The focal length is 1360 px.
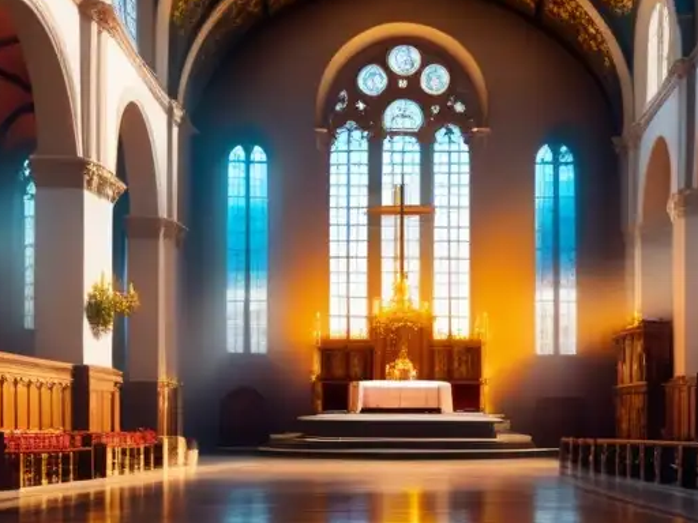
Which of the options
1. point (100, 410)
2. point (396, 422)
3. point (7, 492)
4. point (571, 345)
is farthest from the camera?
point (571, 345)

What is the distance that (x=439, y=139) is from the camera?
3625 centimetres

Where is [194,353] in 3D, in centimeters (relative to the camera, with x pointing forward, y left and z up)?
(3510, 394, -235)

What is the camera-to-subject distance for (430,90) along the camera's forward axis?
3653cm

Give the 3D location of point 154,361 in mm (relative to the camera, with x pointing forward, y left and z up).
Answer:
(28323, 3991, -2062)

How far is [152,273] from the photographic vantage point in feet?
95.6

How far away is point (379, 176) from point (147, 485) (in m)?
20.0

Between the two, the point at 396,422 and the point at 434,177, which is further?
the point at 434,177

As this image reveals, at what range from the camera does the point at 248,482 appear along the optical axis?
1700 centimetres

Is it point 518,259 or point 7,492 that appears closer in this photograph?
point 7,492

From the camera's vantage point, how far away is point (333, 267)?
3570 centimetres

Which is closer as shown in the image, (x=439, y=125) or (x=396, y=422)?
(x=396, y=422)

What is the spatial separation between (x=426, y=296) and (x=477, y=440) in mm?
8260

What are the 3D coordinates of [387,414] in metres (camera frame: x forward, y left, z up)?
(28.84, -0.83, -3.24)

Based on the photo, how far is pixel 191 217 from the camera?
116ft

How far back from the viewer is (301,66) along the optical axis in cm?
3613

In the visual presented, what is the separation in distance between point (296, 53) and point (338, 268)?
5851mm

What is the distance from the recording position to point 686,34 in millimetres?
25749

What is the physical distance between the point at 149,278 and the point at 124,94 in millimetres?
5081

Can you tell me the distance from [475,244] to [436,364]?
363cm

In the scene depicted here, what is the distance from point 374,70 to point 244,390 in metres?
9.29

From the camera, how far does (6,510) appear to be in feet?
41.8

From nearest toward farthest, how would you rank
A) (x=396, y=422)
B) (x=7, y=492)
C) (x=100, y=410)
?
(x=7, y=492) < (x=100, y=410) < (x=396, y=422)
